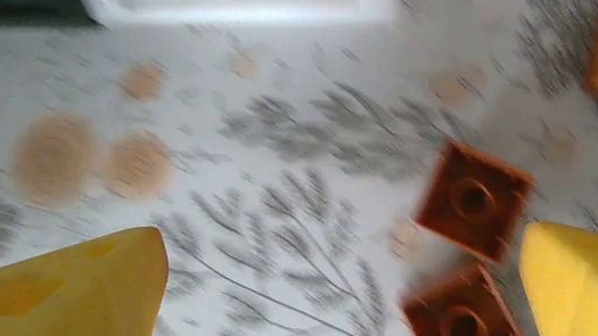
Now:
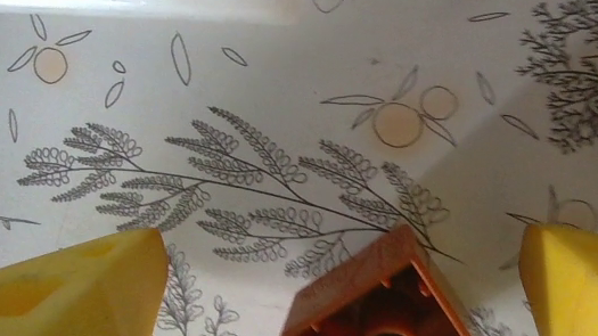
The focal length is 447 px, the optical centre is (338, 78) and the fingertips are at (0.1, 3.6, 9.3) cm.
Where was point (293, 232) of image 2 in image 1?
[389, 154]
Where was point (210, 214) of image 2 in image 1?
[338, 147]
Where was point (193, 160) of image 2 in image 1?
[325, 114]
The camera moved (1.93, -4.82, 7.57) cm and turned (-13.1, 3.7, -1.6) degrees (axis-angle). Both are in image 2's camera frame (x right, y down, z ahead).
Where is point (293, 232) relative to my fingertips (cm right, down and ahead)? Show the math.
Match in image 1: (389, 154)
Lens distortion: small
With the camera's turn undone = (389, 154) rotated by (13.1, -3.7, 1.6) degrees = (359, 52)
Parallax in y = 52 - 232 = -180 px
Pixels from centre = 52 - 78 = -26 px
Depth = (focal length * move down - pixels from centre * move ahead) / parallax = (447 * (-4.82) - (-26) * 7.57) / (-180) = (-2154.54 - (-196.82)) / (-180) = -1957.72 / (-180) = 10.9 cm
Right of the camera = (x - centre x) * depth / focal length = (293 - 338) * 10.9 / 447 = -1.1 cm
Down from the camera = (y - centre y) * depth / focal length = (232 - 78) * 10.9 / 447 = 3.8 cm
Offset = (right, down, depth) - fingertips = (-1.1, 3.8, 10.9) - (0.1, 3.6, 9.3) = (-1.2, 0.2, 1.6) cm
Between the fingers? maybe
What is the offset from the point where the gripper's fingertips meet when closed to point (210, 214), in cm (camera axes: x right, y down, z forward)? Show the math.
Match in image 1: (338, 147)
Lens distortion: small
With the camera's turn undone = (338, 147) rotated by (13.1, -3.7, 1.6) degrees = (309, 44)
Parallax in y = 44 - 214 = -170 px
Pixels from centre = 44 - 78 = -34 px
Depth = (focal length * move down - pixels from centre * move ahead) / parallax = (447 * (-4.82) - (-34) * 7.57) / (-170) = (-2154.54 - (-257.38)) / (-170) = -1897.16 / (-170) = 11.2 cm
Right of the camera = (x - centre x) * depth / focal length = (210 - 338) * 11.2 / 447 = -3.2 cm
Down from the camera = (y - centre y) * depth / focal length = (214 - 78) * 11.2 / 447 = 3.4 cm
Offset = (right, down, depth) - fingertips = (-3.2, 3.4, 11.2) - (0.1, 3.6, 9.3) = (-3.3, -0.2, 1.9) cm
Between the fingers? no
